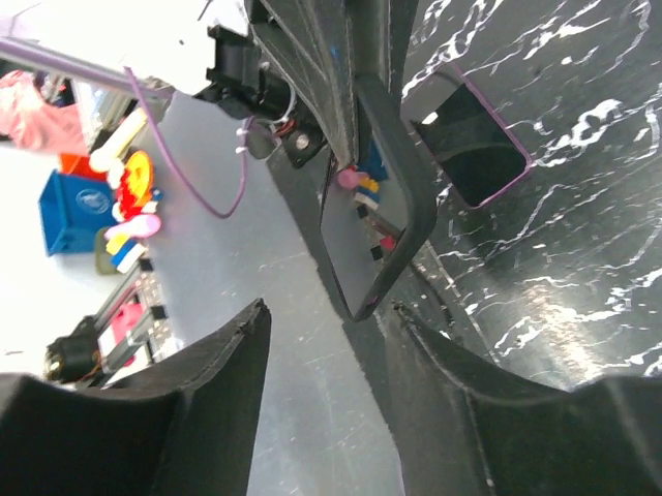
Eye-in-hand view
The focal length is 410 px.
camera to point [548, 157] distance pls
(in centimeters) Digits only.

35.8

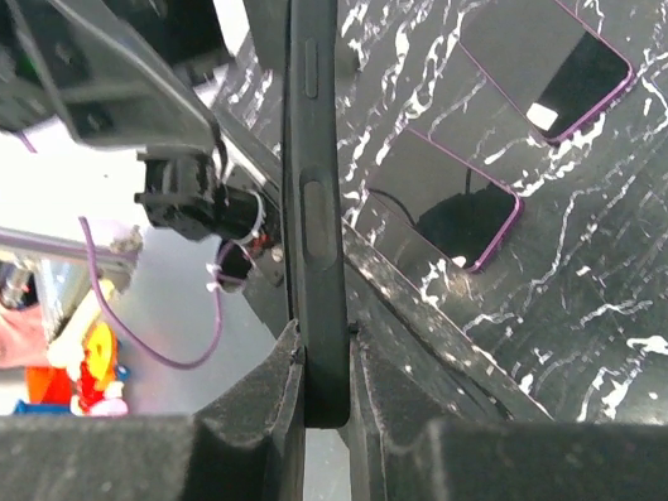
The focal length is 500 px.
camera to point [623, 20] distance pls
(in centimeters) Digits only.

34.6

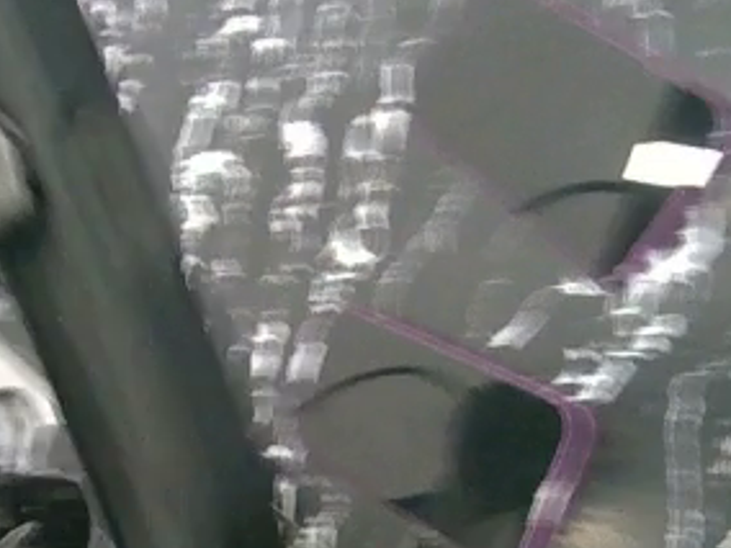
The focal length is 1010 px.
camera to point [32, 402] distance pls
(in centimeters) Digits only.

69.0

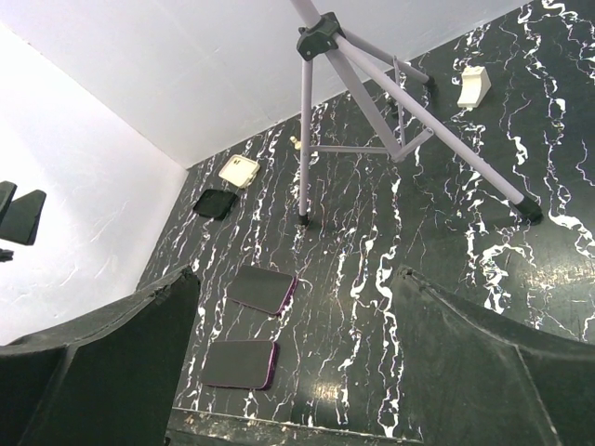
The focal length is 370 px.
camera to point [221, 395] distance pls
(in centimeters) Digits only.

56.5

